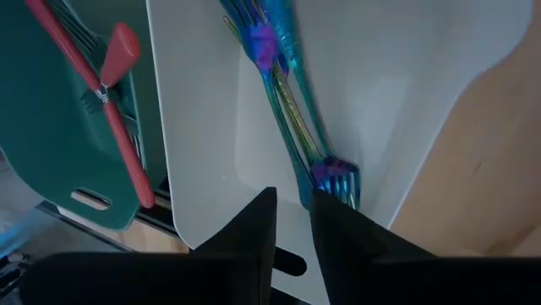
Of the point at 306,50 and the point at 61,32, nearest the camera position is the point at 306,50.
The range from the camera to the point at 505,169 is 18 centimeters.
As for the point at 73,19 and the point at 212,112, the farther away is the point at 73,19.
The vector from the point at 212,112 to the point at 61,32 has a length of 15 centimeters.
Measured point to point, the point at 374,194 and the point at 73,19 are 29 centimeters apart.
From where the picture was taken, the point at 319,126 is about 20 centimeters away.
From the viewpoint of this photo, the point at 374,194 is 21 centimeters away.
